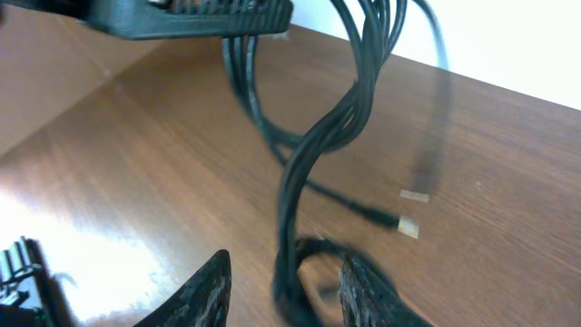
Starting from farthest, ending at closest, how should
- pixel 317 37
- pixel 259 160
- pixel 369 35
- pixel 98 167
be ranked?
pixel 317 37, pixel 98 167, pixel 259 160, pixel 369 35

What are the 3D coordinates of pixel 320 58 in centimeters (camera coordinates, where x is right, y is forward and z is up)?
(7.1, 66.1, 23.2)

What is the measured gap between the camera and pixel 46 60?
28.47 inches

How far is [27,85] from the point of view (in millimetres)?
722

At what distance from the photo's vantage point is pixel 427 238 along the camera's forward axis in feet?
1.256

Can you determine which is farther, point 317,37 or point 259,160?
point 317,37

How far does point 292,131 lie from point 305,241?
21.6 cm

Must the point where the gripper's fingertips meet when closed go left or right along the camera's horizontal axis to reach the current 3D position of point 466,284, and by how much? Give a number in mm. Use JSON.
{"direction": "right", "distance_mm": 208}

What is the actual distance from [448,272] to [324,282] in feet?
0.495

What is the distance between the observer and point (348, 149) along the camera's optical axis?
497mm

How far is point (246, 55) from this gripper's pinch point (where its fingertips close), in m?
0.109

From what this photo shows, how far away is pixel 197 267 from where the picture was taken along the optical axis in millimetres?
438

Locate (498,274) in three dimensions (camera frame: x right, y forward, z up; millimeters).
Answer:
(245, 340, -131)

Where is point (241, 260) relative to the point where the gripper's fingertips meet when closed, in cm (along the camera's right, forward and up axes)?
(-6.8, 33.3, -10.7)

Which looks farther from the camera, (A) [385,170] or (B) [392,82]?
(B) [392,82]

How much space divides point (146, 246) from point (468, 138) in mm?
542

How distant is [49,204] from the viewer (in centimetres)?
60.2

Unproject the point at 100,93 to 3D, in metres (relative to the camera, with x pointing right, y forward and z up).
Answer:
(-0.522, 0.813, 0.192)

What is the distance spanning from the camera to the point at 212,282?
0.072 meters

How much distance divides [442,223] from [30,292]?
2.023 feet

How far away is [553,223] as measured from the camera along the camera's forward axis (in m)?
0.356

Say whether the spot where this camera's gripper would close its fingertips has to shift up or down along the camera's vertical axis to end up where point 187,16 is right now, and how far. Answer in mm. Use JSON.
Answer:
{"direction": "up", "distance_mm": 98}

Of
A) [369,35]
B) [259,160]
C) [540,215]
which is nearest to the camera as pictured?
[369,35]

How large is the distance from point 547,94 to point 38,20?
1.033 m

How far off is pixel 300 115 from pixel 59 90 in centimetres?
66.7

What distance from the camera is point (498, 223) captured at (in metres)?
0.371
